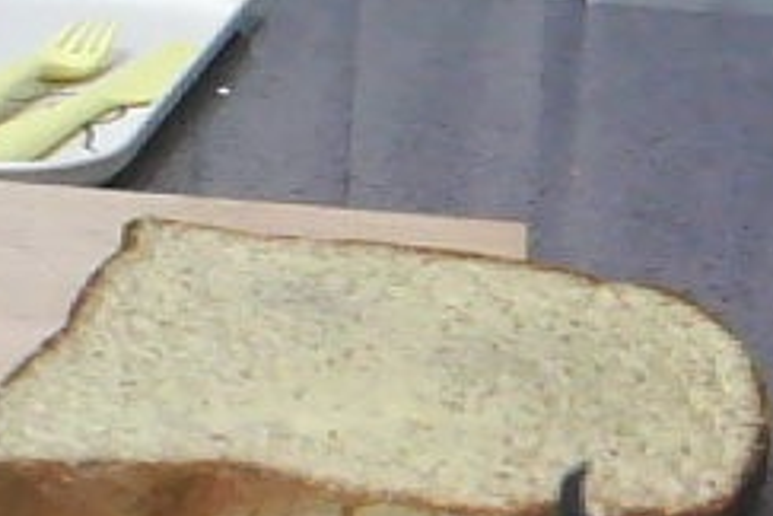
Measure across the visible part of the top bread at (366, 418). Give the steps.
True span ≈ 13.9 cm
Edges: (4, 383), (761, 457)
Apparent span = √((761 − 4)² + (457 − 383)²) = 761 px
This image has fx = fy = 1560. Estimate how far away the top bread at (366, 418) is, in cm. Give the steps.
Distance = focal length × true span / apparent span = 1560 × 13.9 / 761 = 28.5 cm
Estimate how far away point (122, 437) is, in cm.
27.2
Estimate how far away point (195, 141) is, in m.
0.53
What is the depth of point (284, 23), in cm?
68.1
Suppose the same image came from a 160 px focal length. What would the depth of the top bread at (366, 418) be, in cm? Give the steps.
Distance = focal length × true span / apparent span = 160 × 13.9 / 761 = 2.9 cm
